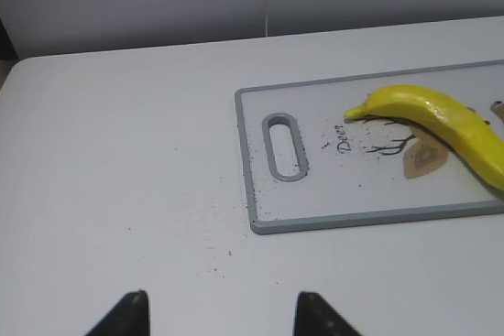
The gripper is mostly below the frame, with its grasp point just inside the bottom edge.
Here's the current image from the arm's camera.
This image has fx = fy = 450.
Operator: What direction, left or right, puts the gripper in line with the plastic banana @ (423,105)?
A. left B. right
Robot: B. right
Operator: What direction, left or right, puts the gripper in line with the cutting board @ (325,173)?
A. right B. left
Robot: A. right
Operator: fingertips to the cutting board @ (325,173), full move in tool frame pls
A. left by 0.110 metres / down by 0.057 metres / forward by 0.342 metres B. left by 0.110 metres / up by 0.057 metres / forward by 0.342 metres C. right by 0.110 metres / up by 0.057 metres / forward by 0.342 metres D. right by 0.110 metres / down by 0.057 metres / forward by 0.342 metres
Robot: D. right by 0.110 metres / down by 0.057 metres / forward by 0.342 metres
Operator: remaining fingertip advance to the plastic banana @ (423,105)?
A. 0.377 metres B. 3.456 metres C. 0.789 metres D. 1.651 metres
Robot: A. 0.377 metres
